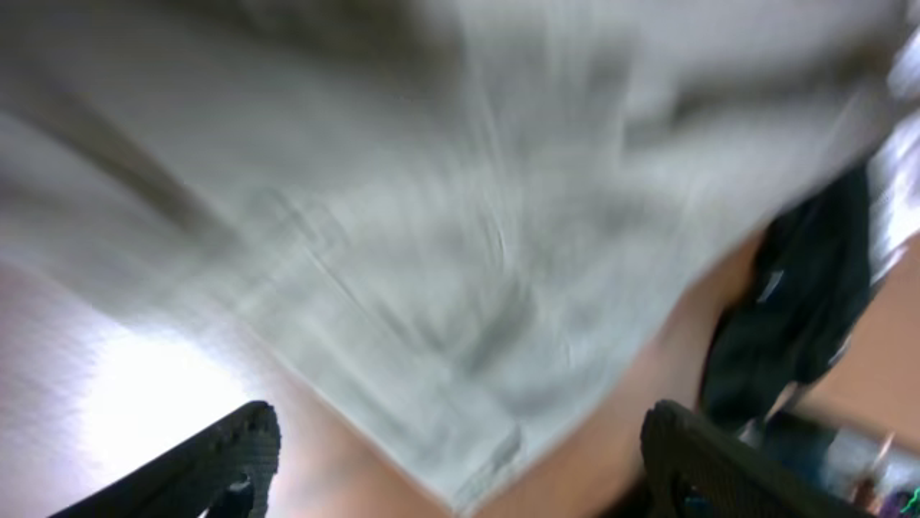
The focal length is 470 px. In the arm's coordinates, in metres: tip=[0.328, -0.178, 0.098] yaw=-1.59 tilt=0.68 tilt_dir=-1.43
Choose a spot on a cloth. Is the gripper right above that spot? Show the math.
Cloth: pixel (480, 210)
Going straight down, the gripper lands at: (279, 268)
Gap right in the picture: about 0.098 m
Gap up in the picture: about 0.008 m
Picture right, in the arm's axes = (cos(yaw), sin(yaw)) = (cos(-1.59), sin(-1.59)) = (-0.019, -1.000)
Picture up, in the arm's axes = (-sin(yaw), cos(yaw)) = (1.000, -0.019)
Move = gap right * picture right + gap up * picture up = 0.098 * (-0.019, -1.000) + 0.008 * (1.000, -0.019) = (0.006, -0.098) m
New position = tip + move = (0.328, -0.178) + (0.006, -0.098) = (0.334, -0.276) m
Distance to move = sqrt(0.006^2 + (-0.098)^2) = 0.098 m
Lined up (within 0.02 m)? 0.098 >= 0.02, so no
